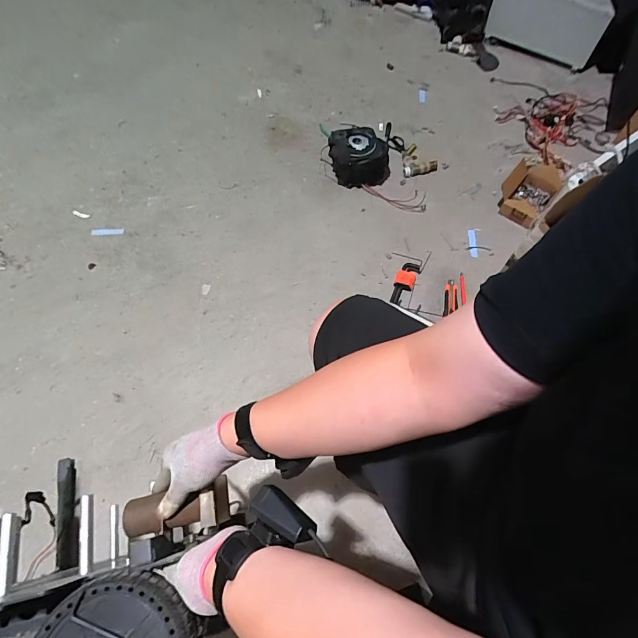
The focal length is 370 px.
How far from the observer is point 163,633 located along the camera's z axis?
0.38 meters

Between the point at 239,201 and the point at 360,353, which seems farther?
the point at 239,201

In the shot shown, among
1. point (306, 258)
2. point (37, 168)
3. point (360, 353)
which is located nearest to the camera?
point (360, 353)

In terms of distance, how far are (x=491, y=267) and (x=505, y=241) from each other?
0.360ft

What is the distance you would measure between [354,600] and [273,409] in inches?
8.00

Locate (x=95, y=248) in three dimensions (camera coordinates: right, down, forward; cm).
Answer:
(-63.1, -19.8, 110.4)

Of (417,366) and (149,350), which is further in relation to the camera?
(149,350)

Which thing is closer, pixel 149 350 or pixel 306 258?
pixel 149 350

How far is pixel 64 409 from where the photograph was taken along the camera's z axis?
91.1 cm

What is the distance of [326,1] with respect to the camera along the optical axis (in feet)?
4.75

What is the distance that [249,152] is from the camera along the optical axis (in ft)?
4.11

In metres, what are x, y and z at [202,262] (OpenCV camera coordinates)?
(-0.327, -0.159, 1.086)

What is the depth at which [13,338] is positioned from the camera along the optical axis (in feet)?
3.24

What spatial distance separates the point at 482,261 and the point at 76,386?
1.13 m

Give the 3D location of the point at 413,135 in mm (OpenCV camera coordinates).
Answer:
(330, -627, 1281)

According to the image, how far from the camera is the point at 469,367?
298mm

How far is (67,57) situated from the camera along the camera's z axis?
4.516 ft

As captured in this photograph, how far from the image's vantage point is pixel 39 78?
134.8 cm

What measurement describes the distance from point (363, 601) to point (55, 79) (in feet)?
5.72

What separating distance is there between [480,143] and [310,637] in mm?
1421

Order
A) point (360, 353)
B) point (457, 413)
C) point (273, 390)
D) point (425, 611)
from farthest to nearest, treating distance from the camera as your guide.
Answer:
point (273, 390), point (360, 353), point (457, 413), point (425, 611)

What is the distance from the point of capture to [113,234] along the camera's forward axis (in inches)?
44.21

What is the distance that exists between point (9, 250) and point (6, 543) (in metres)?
0.90
